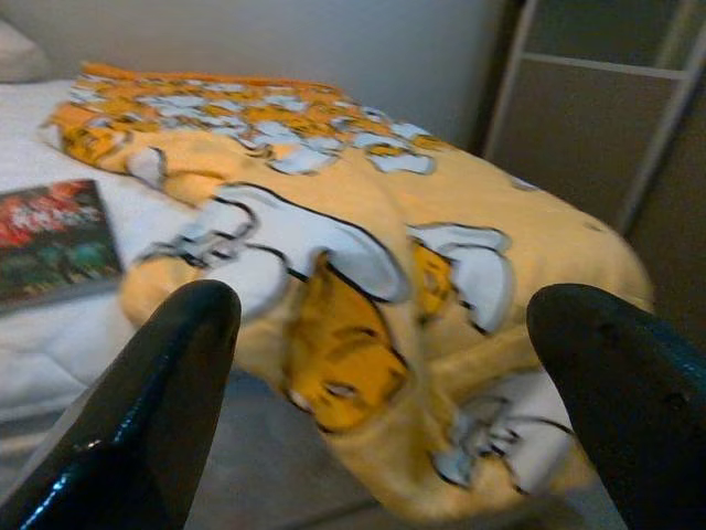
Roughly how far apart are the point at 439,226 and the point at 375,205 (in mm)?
127

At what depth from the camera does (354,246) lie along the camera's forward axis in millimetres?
419

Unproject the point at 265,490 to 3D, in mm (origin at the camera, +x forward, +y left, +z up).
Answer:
(485, 95, -248)

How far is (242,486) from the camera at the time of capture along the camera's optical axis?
0.468 meters

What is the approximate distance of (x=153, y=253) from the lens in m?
0.417

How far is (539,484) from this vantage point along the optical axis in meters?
0.526

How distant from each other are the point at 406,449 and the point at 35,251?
15.86 inches

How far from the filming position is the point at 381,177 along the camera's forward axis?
0.721 metres

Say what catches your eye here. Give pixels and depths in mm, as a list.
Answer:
- yellow blanket (330, 265): 404 mm
- book (55, 237): 449 mm

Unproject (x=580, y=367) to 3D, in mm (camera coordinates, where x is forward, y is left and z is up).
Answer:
(84, -43, -20)

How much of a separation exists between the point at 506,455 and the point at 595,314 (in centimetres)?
52.0

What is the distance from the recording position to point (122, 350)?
7.1 centimetres

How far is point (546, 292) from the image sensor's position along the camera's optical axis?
3.80 inches

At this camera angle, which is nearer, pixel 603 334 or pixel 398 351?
pixel 603 334

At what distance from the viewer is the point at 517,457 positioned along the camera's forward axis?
0.529m

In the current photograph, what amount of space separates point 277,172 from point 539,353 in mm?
487

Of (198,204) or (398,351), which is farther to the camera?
(198,204)
